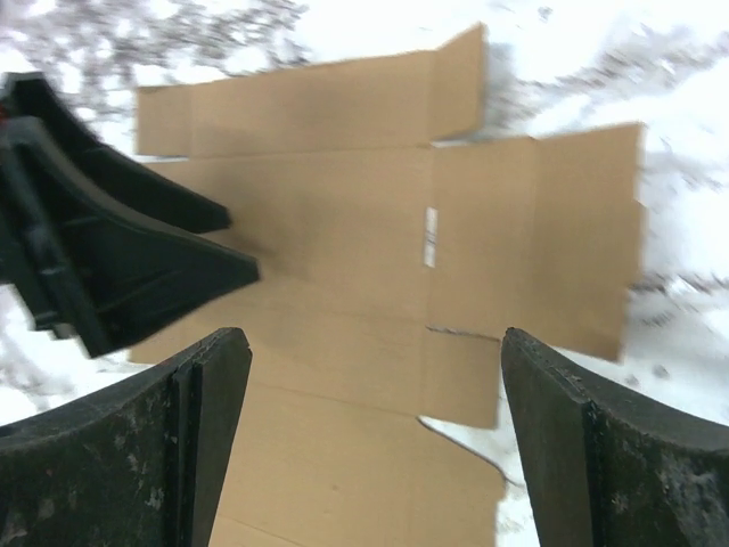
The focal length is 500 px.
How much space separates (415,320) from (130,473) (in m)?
0.186

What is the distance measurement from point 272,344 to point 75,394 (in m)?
0.217

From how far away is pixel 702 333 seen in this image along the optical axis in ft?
0.639

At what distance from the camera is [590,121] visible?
8.37 inches

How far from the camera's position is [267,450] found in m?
0.313

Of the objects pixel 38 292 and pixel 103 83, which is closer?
pixel 38 292

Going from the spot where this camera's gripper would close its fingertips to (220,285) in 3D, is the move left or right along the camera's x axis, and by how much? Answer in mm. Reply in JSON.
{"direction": "left", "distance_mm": 75}

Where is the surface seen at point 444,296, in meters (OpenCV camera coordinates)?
(0.041, 0.012, 0.250)

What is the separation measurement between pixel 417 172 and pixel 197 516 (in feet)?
0.621

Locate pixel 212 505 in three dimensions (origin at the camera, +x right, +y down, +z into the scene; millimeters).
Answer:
(-37, 57, 122)

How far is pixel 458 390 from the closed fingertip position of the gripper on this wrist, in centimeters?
11.6

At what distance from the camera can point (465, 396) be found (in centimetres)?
24.7

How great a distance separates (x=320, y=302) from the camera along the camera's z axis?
287 mm

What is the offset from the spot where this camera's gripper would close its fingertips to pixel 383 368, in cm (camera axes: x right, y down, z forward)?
(0.8, 3.2, 12.0)

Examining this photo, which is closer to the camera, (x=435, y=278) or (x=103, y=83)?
(x=435, y=278)

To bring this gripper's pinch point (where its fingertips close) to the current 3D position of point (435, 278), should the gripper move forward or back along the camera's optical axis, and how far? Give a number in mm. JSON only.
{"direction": "forward", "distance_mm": 103}

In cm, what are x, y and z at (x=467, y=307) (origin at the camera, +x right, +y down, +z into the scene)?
(5.2, 1.7, 24.4)

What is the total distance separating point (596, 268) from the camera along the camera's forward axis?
0.702ft

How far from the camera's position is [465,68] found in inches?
9.44

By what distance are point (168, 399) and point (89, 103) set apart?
1.210 feet

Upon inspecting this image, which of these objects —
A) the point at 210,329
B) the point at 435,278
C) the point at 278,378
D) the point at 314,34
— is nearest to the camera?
the point at 435,278

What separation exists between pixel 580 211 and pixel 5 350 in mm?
504

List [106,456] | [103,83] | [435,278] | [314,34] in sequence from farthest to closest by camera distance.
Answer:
[103,83] > [314,34] > [435,278] > [106,456]

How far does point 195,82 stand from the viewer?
33.0 cm

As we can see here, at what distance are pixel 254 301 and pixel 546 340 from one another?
6.94 inches

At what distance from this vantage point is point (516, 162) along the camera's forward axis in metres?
0.230

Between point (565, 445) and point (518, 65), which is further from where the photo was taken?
point (518, 65)
